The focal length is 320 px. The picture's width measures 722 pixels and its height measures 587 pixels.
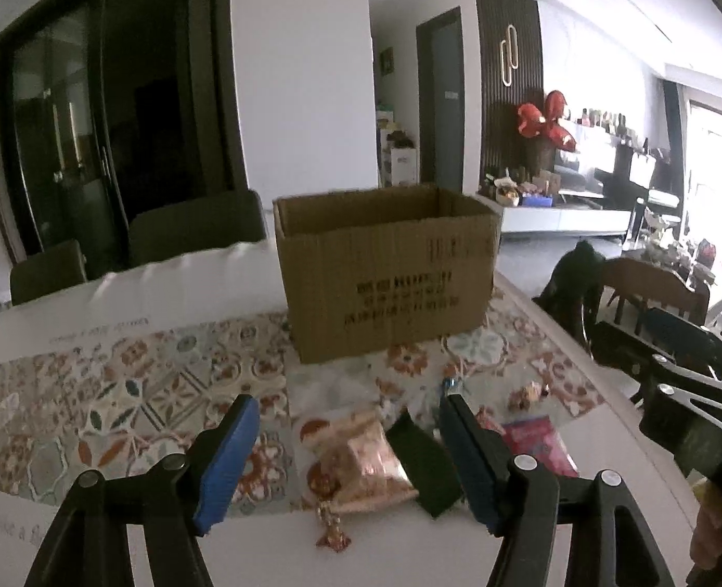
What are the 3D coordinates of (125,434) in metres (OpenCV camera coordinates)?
(-0.254, 0.148, 0.251)

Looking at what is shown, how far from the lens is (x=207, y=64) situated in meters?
1.06

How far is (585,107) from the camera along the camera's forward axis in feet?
6.92

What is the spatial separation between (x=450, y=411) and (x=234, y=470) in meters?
0.07

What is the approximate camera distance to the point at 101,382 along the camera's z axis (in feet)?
1.04

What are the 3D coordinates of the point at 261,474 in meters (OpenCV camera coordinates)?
(-0.084, 0.153, 0.231)

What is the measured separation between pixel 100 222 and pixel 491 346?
1813mm

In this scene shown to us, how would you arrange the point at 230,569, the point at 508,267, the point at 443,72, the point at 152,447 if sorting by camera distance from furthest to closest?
the point at 443,72 > the point at 508,267 > the point at 152,447 > the point at 230,569

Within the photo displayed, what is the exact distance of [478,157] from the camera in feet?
7.57

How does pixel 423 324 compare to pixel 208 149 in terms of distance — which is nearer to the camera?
pixel 423 324

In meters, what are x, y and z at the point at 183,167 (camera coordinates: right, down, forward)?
(-0.866, -0.641, 1.326)

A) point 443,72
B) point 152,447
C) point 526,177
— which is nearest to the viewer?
point 152,447

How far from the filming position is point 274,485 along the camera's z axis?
0.22 metres

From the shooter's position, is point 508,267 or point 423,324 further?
point 508,267

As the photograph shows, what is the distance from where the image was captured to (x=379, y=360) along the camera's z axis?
0.35 meters

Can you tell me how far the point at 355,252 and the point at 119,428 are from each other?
32.1cm

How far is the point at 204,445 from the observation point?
77mm

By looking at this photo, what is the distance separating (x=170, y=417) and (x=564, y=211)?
285.4cm

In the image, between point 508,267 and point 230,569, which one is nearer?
point 230,569

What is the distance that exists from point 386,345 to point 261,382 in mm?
146

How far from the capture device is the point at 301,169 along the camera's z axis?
4.379ft

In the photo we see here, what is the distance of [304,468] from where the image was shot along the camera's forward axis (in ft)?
0.78

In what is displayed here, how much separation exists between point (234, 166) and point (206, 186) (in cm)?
27.9
